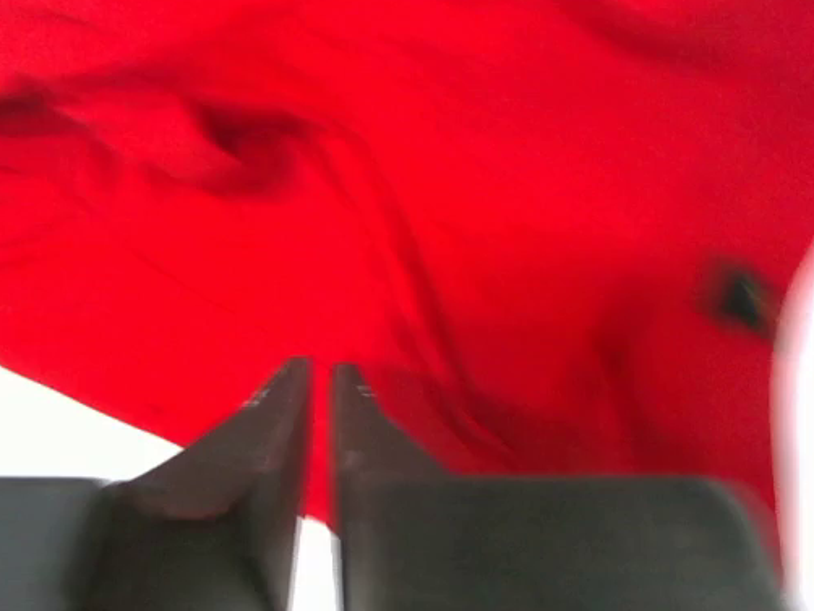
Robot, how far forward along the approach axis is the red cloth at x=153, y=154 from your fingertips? 10.7 cm.
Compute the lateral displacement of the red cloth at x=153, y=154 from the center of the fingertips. Left 6.5 cm.
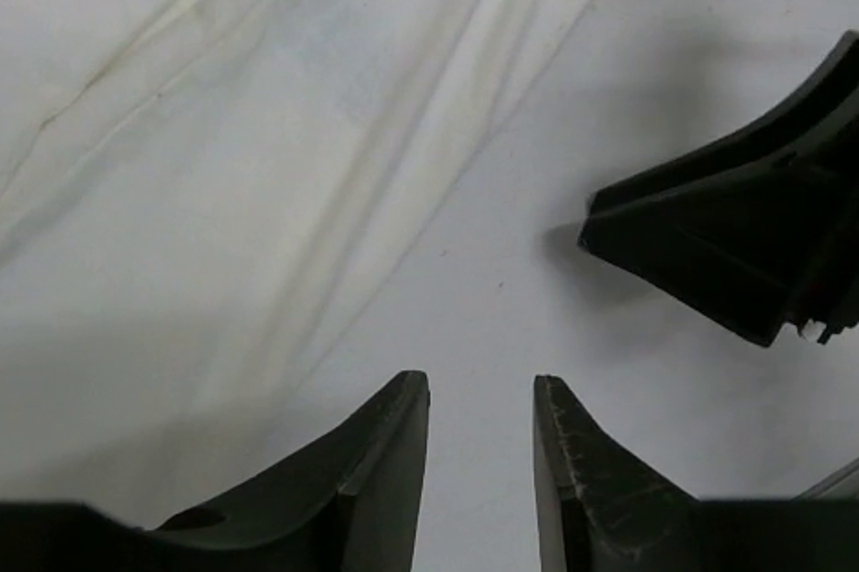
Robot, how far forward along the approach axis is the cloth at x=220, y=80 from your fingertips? 10.0 cm.
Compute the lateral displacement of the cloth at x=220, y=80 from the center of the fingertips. Left 7.8 cm.
